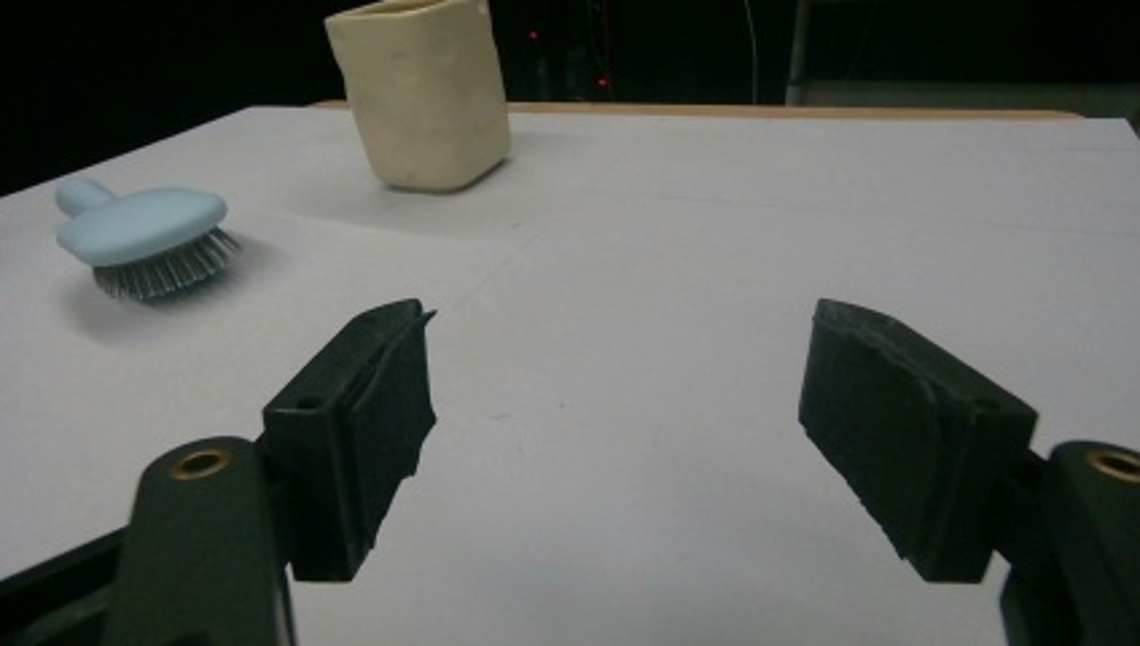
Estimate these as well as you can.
<question>What does the brush at (x=149, y=238) measure across? Measure in inches.</question>
<answer>Looks like 2.3 inches.</answer>
<question>Estimate how far from the lens the brush at (x=149, y=238) is. Measure in inches.</question>
<answer>Estimated at 10.7 inches.</answer>
